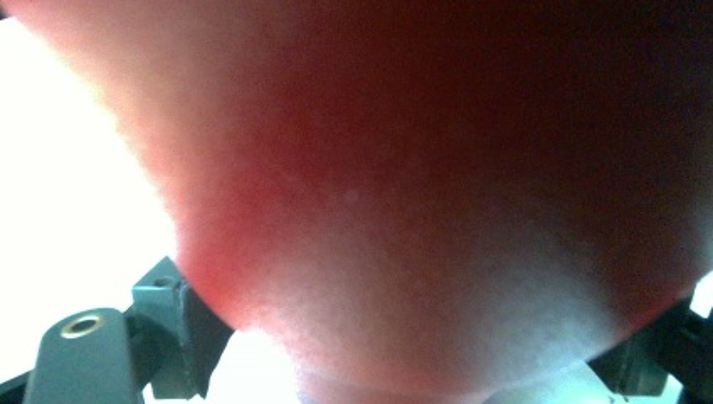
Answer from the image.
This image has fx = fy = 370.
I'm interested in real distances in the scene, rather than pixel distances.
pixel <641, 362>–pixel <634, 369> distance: 0.2 cm
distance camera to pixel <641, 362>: 7.1 cm
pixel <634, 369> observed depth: 7.2 cm
